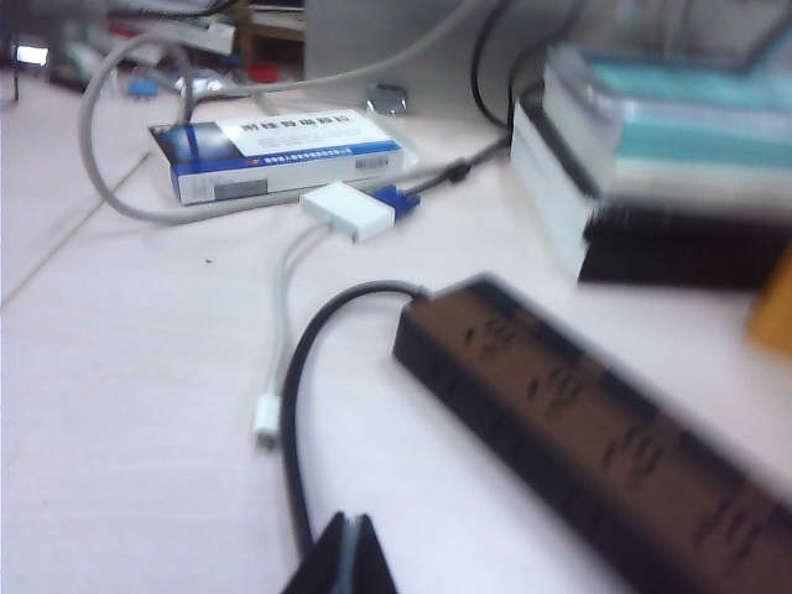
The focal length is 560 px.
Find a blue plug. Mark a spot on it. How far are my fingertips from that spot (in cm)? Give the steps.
Where the fingertips would meet: at (351, 523), depth ≈ 9.5 cm
Blue plug: at (397, 199), depth ≈ 43.1 cm
Ahead = object depth − fingertip depth = 43.1 − 9.5 = 33.6 cm
Right of the fingertips ≈ 0.3 cm
Down from the fingertips ≈ -11.4 cm
Distance = √(ahead² + right² + down²) = √(33.6² + 0.3² + (-11.4)²) = 35.5 cm
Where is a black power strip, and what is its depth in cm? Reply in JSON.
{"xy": [594, 433], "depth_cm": 24.9}
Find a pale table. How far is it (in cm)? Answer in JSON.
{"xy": [137, 373], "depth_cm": 28.2}
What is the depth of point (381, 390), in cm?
29.4
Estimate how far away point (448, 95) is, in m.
0.608
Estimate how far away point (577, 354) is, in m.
0.289
